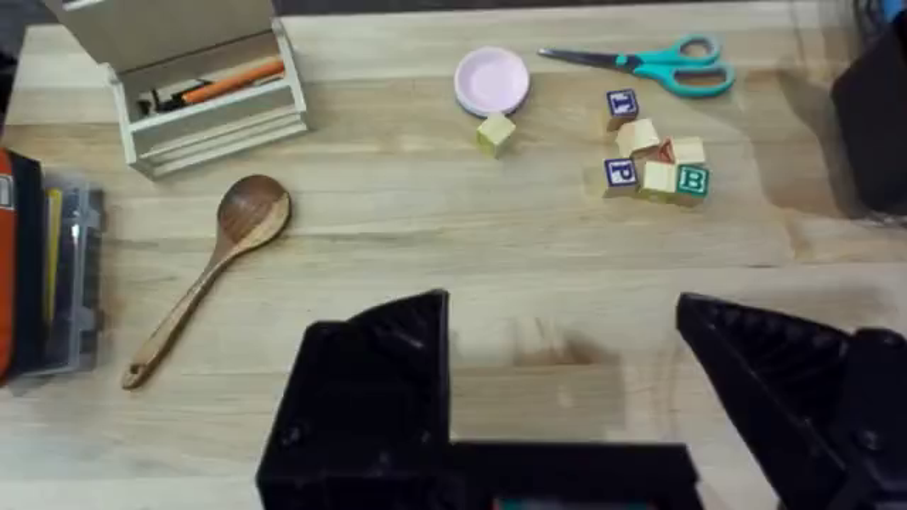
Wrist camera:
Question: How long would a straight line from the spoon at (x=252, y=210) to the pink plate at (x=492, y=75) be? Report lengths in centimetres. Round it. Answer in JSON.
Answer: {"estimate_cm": 29}

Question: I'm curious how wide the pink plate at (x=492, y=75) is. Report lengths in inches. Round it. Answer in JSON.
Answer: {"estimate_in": 3}

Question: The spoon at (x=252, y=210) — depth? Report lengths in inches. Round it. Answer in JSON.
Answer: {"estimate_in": 21}

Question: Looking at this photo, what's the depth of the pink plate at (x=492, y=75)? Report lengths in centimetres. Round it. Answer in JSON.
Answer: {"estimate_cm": 56}

